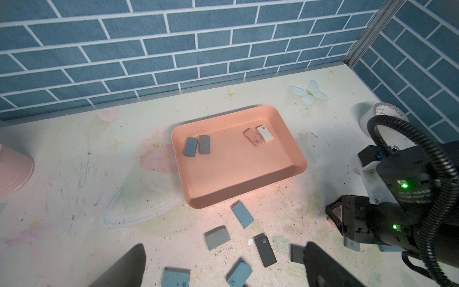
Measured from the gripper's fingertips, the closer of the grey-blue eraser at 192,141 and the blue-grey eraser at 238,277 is the blue-grey eraser.
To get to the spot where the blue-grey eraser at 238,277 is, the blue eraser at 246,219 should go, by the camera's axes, 0.020 m left, 0.079 m down and 0.042 m back.
